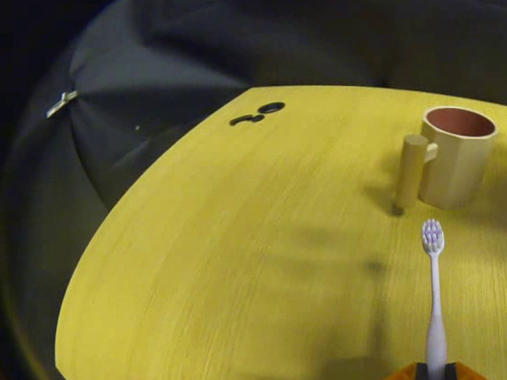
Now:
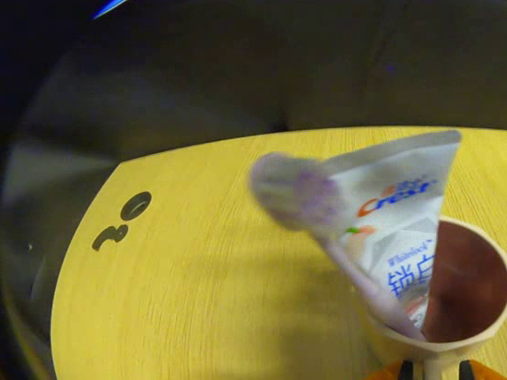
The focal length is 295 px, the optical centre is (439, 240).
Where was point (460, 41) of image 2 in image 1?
out of view
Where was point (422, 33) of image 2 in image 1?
[486, 38]
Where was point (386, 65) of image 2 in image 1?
[461, 56]
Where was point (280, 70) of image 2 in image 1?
[394, 48]
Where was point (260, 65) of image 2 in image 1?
[381, 42]
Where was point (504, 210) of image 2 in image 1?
out of view
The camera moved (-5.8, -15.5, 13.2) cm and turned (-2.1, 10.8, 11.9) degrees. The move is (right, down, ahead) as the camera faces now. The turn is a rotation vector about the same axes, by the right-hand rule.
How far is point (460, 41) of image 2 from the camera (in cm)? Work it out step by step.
In image 1: out of view, so can't triangulate
Depth ≈ 26.3 cm
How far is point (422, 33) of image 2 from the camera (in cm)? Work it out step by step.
In image 1: (486, 38)
Lens distortion: too large to triangulate
Depth ≈ 24.6 cm
